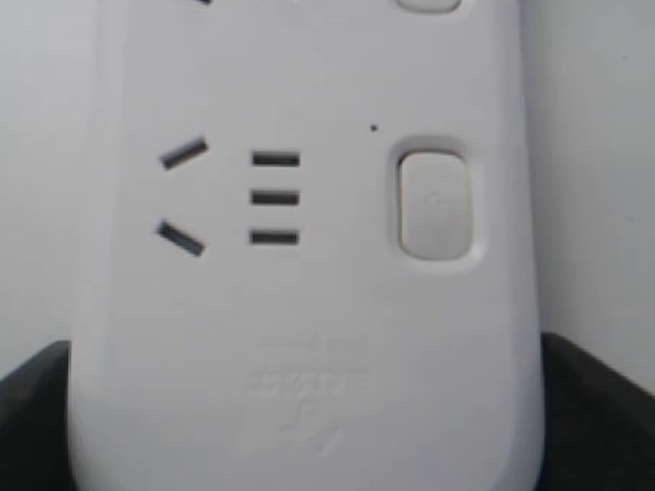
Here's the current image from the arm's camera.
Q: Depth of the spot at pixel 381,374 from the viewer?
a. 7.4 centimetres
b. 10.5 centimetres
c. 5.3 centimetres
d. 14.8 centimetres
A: b
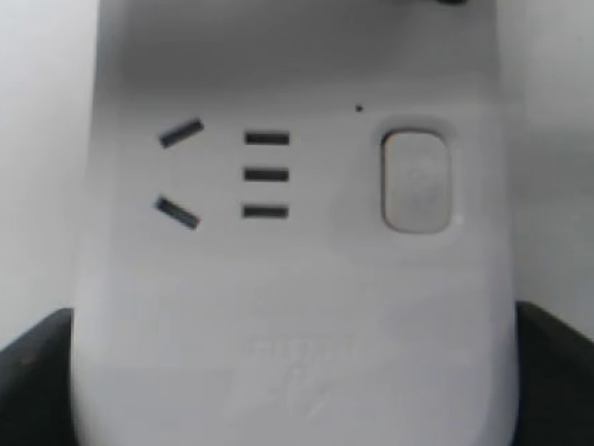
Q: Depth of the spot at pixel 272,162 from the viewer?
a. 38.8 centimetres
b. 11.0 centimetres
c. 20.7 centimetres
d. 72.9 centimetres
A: b
